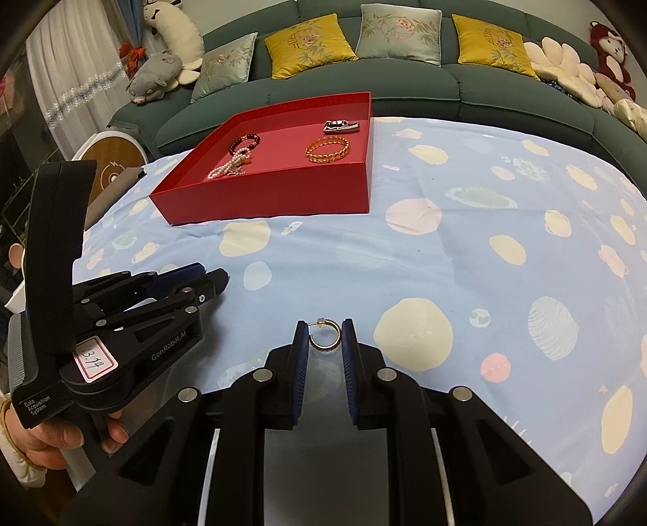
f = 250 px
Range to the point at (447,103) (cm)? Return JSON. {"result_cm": 64.9}
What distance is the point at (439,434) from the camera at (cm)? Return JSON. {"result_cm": 6.3}
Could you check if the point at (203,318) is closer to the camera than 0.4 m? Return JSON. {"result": true}
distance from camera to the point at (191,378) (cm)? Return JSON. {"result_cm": 13.9}
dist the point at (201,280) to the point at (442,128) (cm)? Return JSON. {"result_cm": 35.6}
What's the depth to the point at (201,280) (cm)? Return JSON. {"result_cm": 16.1}
